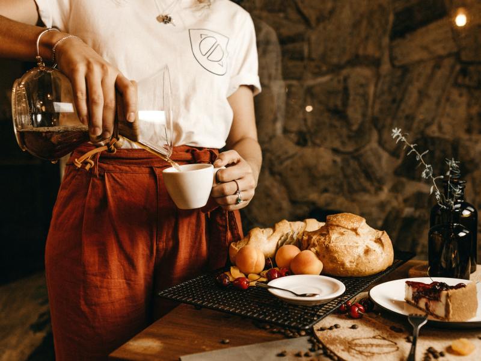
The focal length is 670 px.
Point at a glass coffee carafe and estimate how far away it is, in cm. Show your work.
Position in the image: (64, 125)
Opposite edges: (12, 112), (172, 118)
Apparent size = sqrt((172 - 12)**2 + (118 - 112)**2) = 160 px
True size ~ 21.5 cm
Depth = focal length * true size / apparent size = 670 * 21.5 / 160 = 90.0 cm
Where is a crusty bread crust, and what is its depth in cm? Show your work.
Position in the image: (350, 246)
Opposite edges: (304, 234), (393, 257)
Apparent size = sqrt((393 - 304)**2 + (257 - 234)**2) = 92 px
True size ~ 15.4 cm
Depth = focal length * true size / apparent size = 670 * 15.4 / 92 = 112.2 cm
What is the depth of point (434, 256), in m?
1.11
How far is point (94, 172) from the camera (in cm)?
109.4
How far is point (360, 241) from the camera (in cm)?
112.3
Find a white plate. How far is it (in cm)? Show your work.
Position in the image: (307, 287)
Opposite edges: (268, 289), (345, 289)
Apparent size = 345 - 268 = 77 px
True size ~ 11.5 cm
Depth = focal length * true size / apparent size = 670 * 11.5 / 77 = 100.1 cm
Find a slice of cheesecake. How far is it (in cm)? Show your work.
Position in the image: (444, 299)
Opposite edges: (405, 293), (477, 305)
Apparent size = sqrt((477 - 405)**2 + (305 - 293)**2) = 73 px
True size ~ 10.2 cm
Depth = focal length * true size / apparent size = 670 * 10.2 / 73 = 93.6 cm
